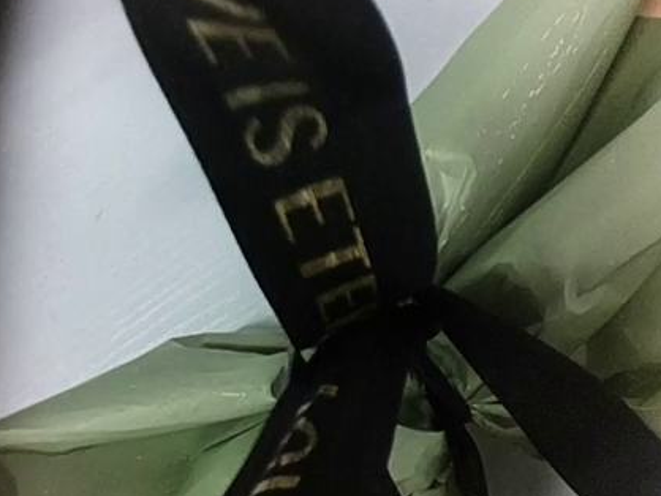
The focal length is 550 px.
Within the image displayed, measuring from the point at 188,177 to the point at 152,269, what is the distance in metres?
0.038

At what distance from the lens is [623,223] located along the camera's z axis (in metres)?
0.103

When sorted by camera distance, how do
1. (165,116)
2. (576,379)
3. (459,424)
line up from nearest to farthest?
(576,379) → (459,424) → (165,116)

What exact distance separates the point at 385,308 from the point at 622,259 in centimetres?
5.2

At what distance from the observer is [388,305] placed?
100mm

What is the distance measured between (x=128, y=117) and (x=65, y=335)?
3.74 inches

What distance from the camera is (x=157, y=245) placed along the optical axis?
0.649 feet

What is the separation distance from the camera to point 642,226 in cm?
10.1

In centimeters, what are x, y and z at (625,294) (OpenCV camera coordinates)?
(6.7, 1.0, 11.2)

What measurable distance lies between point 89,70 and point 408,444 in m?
0.219

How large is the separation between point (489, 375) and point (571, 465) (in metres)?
0.026

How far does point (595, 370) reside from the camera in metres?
0.130

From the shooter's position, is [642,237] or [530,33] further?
[530,33]

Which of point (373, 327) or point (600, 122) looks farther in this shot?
point (600, 122)

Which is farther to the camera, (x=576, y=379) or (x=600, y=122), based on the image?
(x=600, y=122)

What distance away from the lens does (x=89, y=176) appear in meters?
0.213

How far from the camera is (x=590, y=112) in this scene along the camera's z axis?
13.1cm

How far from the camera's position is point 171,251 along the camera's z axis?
19.6cm

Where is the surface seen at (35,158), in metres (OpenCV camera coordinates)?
(-0.135, -0.041, 0.223)

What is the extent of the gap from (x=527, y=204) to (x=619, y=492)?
71mm

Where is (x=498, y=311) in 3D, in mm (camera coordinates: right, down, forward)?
(37, 14, 115)

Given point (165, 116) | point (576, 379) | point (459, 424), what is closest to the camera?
point (576, 379)

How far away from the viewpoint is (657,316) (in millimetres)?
121
